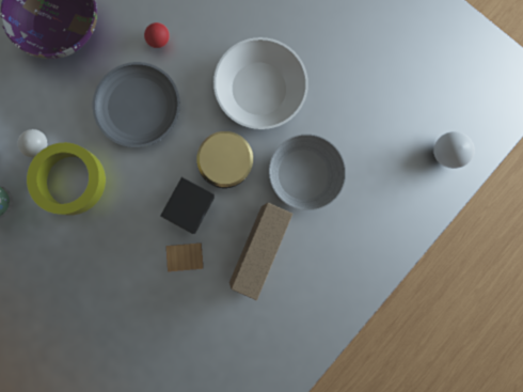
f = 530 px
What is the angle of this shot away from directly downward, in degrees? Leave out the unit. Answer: 6
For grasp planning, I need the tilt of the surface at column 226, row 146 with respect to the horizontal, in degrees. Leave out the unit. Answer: 0
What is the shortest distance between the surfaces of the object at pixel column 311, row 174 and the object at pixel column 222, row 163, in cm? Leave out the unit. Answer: 3
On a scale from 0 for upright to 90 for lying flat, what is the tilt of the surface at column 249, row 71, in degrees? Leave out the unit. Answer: 89
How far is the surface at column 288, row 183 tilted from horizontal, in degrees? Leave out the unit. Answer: 1
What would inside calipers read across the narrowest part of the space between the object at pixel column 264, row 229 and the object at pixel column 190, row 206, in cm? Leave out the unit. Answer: 7
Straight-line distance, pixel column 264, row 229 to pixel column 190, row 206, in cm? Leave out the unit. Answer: 10
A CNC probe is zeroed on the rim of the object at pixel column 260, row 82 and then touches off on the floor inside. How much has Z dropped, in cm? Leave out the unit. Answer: 3
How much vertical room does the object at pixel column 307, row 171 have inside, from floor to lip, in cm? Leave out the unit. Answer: 4
